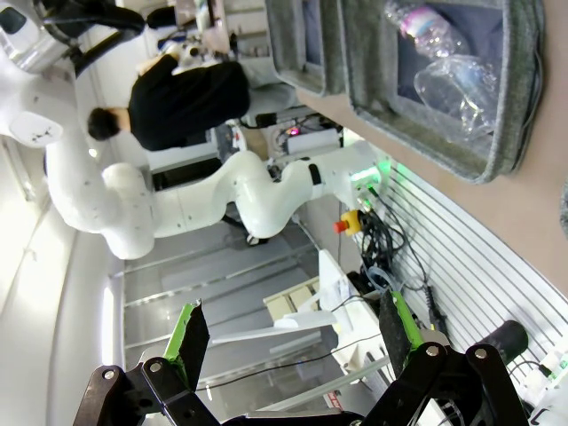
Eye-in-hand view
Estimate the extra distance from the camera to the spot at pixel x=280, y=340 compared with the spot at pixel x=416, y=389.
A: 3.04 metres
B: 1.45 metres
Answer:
A: 3.04 metres
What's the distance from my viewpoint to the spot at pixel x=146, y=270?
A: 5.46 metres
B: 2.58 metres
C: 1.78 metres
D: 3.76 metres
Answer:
D: 3.76 metres
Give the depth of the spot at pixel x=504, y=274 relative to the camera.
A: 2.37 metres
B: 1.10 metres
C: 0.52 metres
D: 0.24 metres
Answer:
C: 0.52 metres
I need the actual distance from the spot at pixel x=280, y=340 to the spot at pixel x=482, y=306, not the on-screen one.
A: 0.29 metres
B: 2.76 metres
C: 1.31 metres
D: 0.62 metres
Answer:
B: 2.76 metres
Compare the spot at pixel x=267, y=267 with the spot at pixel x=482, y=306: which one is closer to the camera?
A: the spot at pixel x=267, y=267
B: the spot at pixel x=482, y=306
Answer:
B: the spot at pixel x=482, y=306
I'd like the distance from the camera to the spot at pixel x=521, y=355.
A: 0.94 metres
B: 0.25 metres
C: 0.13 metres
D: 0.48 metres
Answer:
D: 0.48 metres
